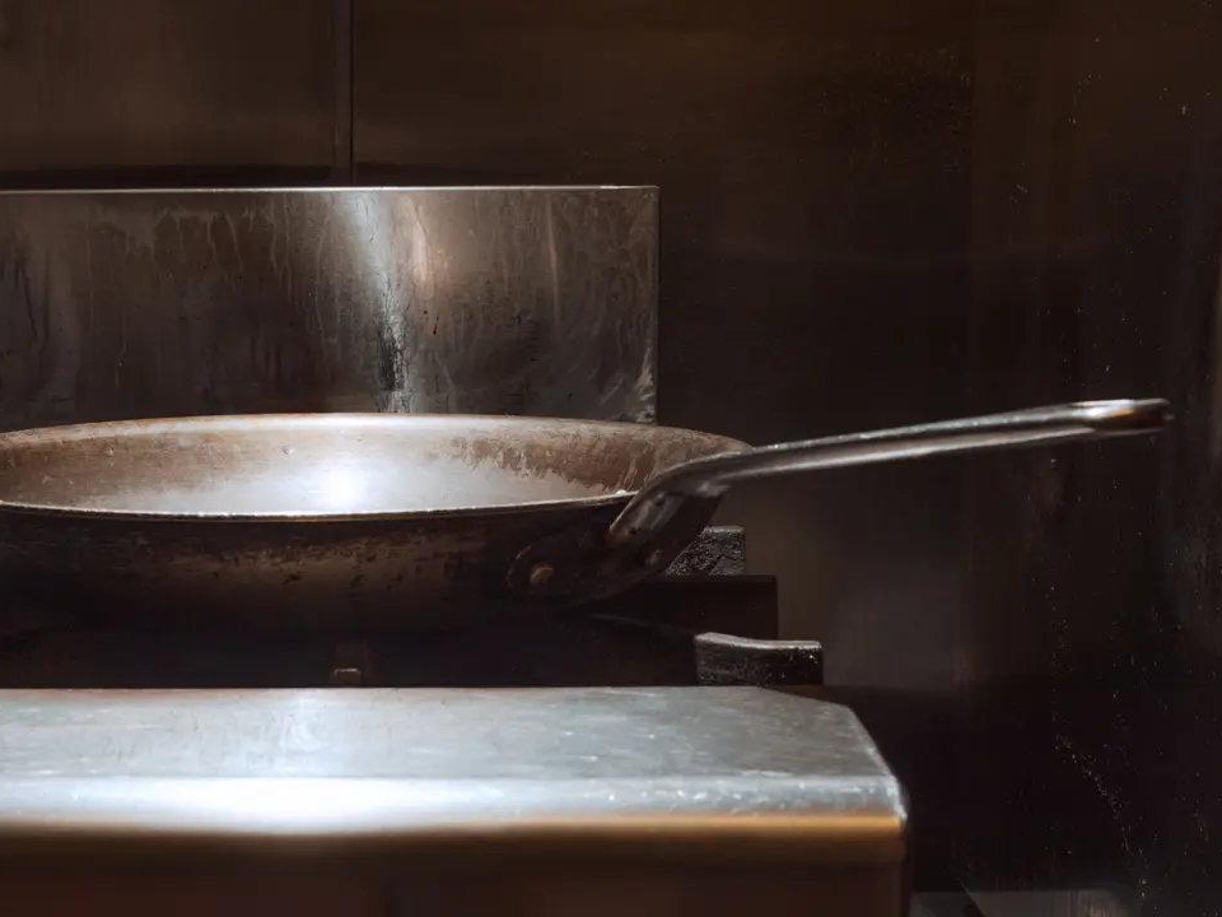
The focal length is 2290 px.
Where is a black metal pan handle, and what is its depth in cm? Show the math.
Pixel: (884, 447)
Edges: (614, 521), (1166, 404)
Size in the image = √((1166 - 614)² + (521 - 404)²) = 564 px
Physical size ≈ 18.0 cm
Depth = focal length · physical size / size in the image = 2290 · 18.0 / 564 = 73.1 cm
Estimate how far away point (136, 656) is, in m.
0.87
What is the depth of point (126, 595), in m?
0.81
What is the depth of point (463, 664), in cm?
88.6
